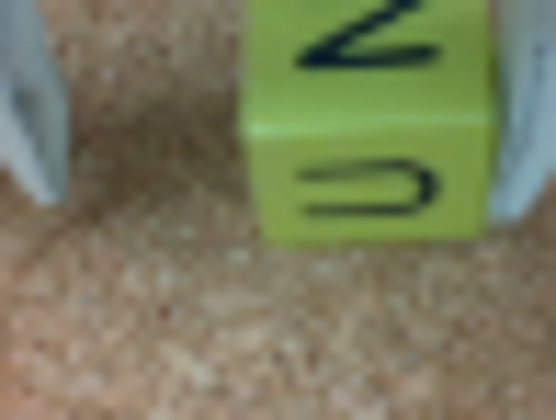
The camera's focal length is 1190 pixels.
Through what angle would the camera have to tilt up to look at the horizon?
60°

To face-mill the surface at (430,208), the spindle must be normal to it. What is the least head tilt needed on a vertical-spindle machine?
88°

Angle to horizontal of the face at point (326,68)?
4°

